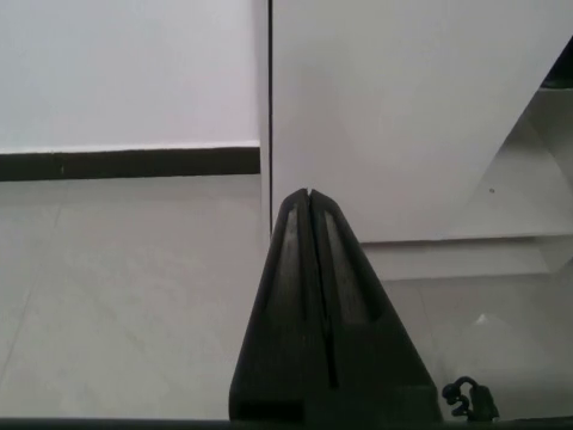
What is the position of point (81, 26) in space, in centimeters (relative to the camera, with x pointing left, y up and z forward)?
(28.2, 25.8, 53.0)

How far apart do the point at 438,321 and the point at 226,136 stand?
467 millimetres

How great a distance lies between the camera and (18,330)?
22.58 inches

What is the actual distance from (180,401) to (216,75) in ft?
1.57

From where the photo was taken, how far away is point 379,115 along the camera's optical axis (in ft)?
1.20

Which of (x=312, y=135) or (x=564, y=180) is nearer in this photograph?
(x=312, y=135)

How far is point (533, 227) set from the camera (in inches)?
21.87

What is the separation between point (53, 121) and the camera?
0.64 metres

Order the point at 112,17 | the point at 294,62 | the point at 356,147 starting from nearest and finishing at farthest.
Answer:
the point at 294,62, the point at 356,147, the point at 112,17

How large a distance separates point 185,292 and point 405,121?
42.5 centimetres

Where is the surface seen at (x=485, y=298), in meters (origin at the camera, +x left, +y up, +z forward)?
(-0.324, -0.136, 0.643)

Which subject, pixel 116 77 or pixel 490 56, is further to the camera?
pixel 116 77

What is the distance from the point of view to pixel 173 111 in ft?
2.11

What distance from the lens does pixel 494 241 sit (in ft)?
2.19

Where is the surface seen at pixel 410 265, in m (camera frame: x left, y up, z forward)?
(-0.203, -0.084, 0.650)

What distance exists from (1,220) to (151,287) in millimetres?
311

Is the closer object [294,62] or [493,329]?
[294,62]

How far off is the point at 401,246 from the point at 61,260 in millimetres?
567

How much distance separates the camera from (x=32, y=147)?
26.48 inches

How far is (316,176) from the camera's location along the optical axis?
423mm

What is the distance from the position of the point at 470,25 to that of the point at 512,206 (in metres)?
0.36

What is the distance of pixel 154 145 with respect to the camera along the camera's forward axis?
689 mm

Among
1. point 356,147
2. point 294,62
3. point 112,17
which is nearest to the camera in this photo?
point 294,62
